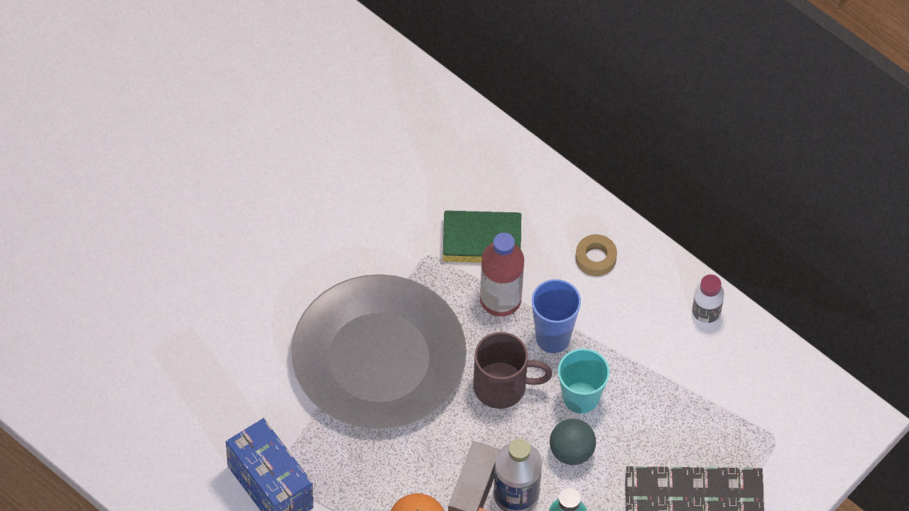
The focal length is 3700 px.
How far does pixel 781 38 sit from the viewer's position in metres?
5.198

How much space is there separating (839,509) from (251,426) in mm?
1254

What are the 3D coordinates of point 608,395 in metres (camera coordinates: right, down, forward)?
(0.223, 0.203, 5.366)

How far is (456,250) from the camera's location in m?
5.450

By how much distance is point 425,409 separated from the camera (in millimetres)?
5328

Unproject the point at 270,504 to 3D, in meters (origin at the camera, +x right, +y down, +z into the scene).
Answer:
(-0.259, 0.350, 5.197)

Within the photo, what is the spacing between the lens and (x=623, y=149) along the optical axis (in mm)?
5781

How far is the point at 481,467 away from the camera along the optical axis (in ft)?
17.214

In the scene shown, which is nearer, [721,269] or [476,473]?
[476,473]

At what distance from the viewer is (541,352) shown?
17.712ft

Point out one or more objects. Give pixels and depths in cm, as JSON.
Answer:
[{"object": "ball", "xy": [572, 441], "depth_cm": 525.8}]

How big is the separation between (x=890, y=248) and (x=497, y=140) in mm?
621

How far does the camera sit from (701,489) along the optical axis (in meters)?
5.253

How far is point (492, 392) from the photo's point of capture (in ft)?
17.428

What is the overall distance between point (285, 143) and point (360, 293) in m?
0.289

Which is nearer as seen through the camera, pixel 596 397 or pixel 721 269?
pixel 596 397

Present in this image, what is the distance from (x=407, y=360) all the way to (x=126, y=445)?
42.5cm
